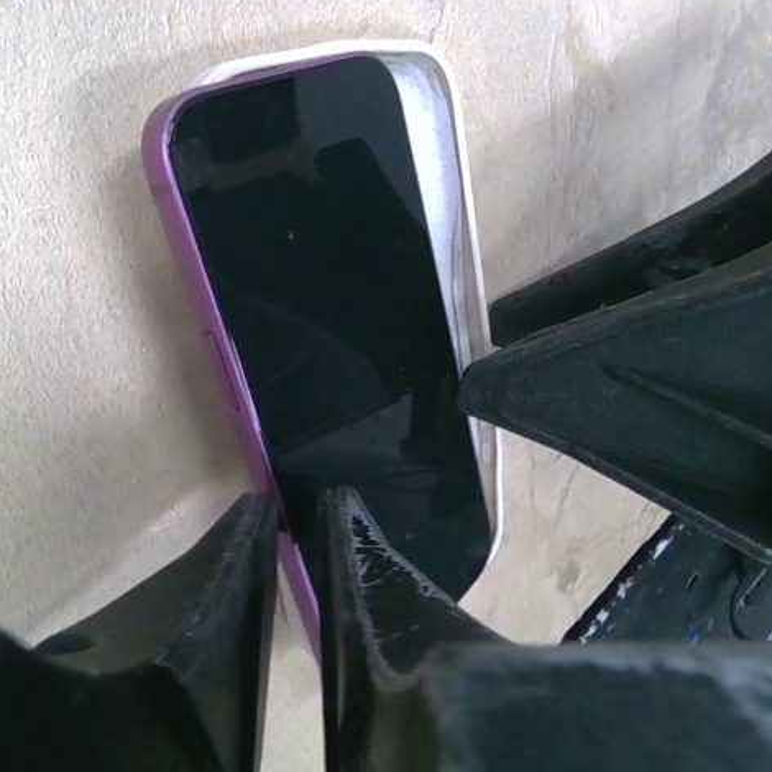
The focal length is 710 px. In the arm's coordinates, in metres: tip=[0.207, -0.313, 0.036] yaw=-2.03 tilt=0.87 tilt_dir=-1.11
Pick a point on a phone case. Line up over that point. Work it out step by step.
Phone case: at (421, 69)
Spot straight below the gripper: (236, 471)
Gap right in the picture: about 0.049 m
Gap up in the picture: about 0.097 m
Picture right, in the arm's axes = (cos(yaw), sin(yaw)) = (cos(-2.03), sin(-2.03)) = (-0.443, -0.896)
Picture up, in the arm's axes = (-sin(yaw), cos(yaw)) = (0.896, -0.443)
Move = gap right * picture right + gap up * picture up = 0.049 * (-0.443, -0.896) + 0.097 * (0.896, -0.443) = (0.065, -0.087) m
New position = tip + move = (0.207, -0.313) + (0.065, -0.087) = (0.272, -0.400) m
Length of the move = sqrt(0.065^2 + (-0.087)^2) = 0.109 m
Lined up before the move (within 0.02 m)? 0.109 >= 0.02, so no
